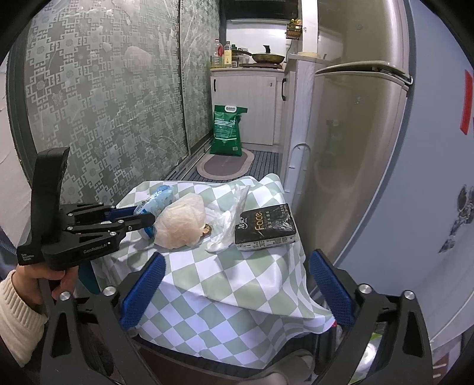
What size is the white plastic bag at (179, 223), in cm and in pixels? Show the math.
Physical size ≈ 6.3 cm
Edges: (179, 198), (180, 246)
Size in pixels = √((180 − 179)² + (246 − 198)²) = 48 px
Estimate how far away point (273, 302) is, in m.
0.163
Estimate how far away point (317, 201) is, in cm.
39.7
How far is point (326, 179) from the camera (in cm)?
32.7
